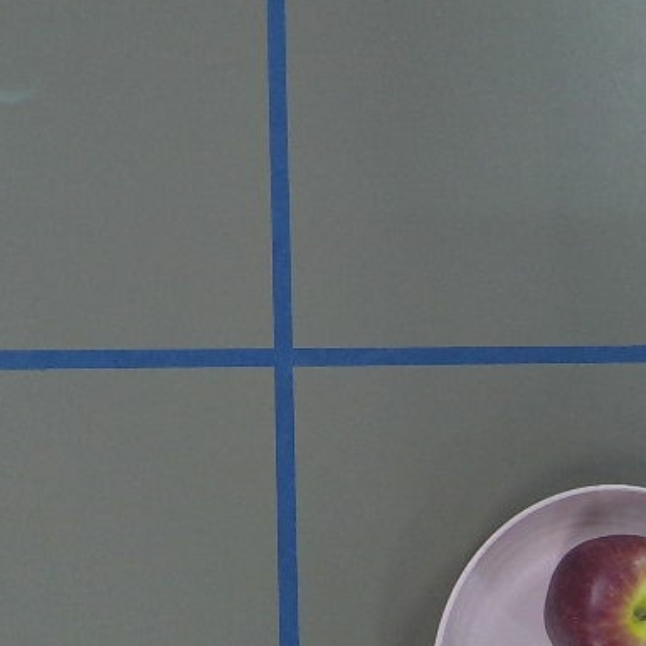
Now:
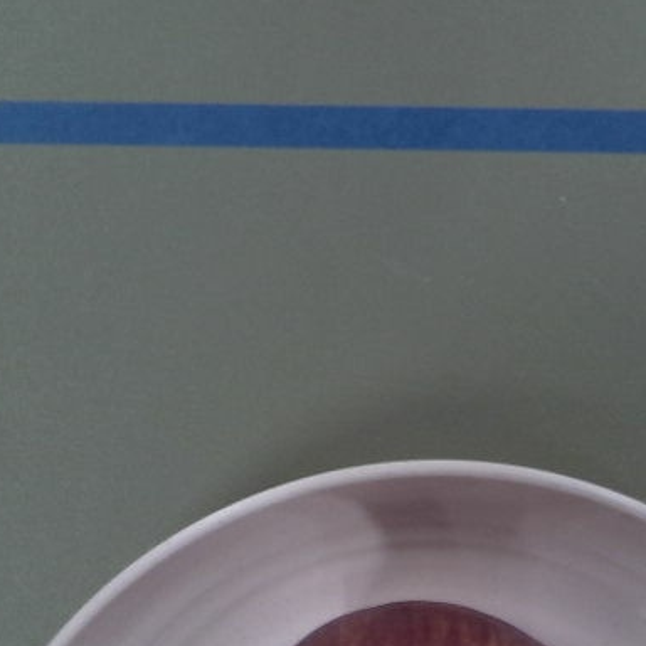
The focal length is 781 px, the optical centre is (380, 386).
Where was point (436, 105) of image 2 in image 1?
[576, 345]
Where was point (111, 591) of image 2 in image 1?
[487, 542]
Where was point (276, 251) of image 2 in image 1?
[517, 404]
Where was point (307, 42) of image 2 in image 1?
[524, 320]
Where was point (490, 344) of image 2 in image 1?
[603, 439]
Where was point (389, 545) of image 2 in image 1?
[578, 521]
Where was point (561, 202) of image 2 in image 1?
[625, 383]
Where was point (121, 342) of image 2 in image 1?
[456, 444]
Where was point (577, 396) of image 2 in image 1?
[637, 459]
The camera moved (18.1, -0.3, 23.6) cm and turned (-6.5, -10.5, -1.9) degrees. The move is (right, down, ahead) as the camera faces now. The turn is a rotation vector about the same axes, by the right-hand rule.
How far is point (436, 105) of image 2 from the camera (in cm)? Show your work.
In image 1: (576, 345)
Lens distortion: small
Without the rotation = (576, 345) rotated by (6.5, 10.5, 1.9) degrees = (744, 259)
Shift in x = 744 - 436 = 308 px
Pixels from centre = 744 - 380 = 364 px
Depth = (focal length * move right - pixels from centre * move ahead) / shift = (781 * 18.1 - 364 * 23.6) / 308 = (14136.1 - 8590.4) / 308 = 5545.7 / 308 = 18.0 cm
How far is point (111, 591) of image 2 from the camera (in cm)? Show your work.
In image 1: (487, 542)
Lens distortion: small
Without the rotation = (487, 542) rotated by (6.5, 10.5, 1.9) degrees = (631, 462)
Shift in x = 631 - 111 = 520 px
Pixels from centre = 631 - 380 = 251 px
Depth = (focal length * move right - pixels from centre * move ahead) / shift = (781 * 18.1 - 251 * 23.6) / 520 = (14136.1 - 5923.6) / 520 = 8212.5 / 520 = 15.8 cm
